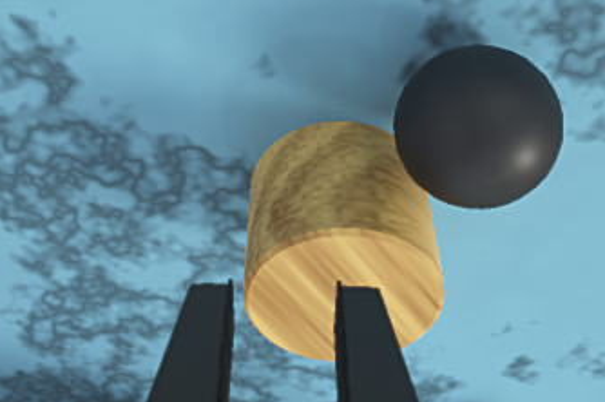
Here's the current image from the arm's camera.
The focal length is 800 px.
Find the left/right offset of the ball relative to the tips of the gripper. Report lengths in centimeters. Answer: My estimate is 4.2 centimetres right.
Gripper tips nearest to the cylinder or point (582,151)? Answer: Closer one's the cylinder.
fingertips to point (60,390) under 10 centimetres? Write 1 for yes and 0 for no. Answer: 0
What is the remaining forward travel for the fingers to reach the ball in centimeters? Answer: 6.0 centimetres forward.
